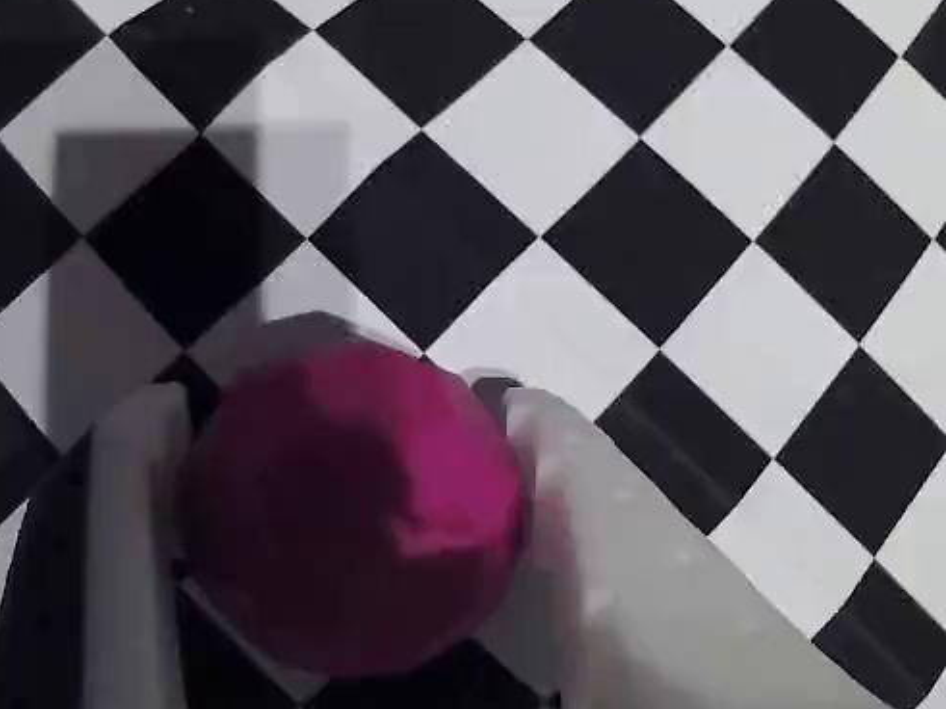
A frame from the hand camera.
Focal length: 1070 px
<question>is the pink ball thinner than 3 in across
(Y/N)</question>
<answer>Y.</answer>
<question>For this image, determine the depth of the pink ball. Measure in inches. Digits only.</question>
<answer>3.8</answer>
